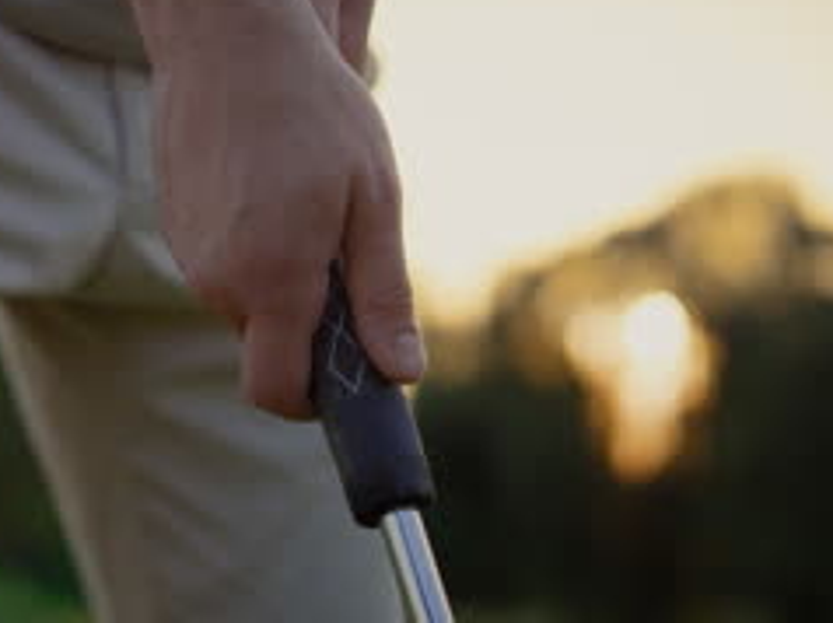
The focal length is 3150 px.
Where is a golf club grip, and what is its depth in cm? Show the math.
Pixel: (365, 418)
Edges: (330, 267), (397, 509)
Apparent size = sqrt((397 - 330)^2 + (509 - 267)^2) = 251 px
True size: about 8.5 cm
Depth = focal length * true size / apparent size = 3150 * 8.5 / 251 = 106.7 cm
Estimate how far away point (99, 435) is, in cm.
134.3
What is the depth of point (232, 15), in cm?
105.4
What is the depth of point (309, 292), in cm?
103.7
